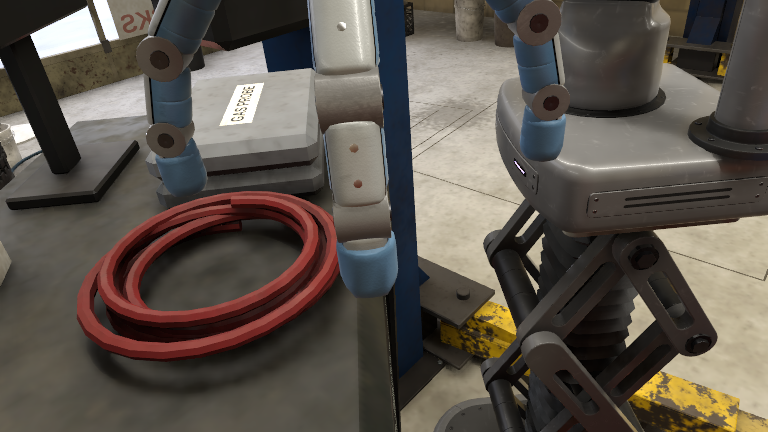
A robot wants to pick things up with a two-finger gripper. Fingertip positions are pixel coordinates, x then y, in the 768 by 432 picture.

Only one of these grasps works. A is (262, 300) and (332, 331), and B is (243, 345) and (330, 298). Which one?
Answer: A

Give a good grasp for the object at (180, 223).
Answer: [[71, 329], [160, 301]]

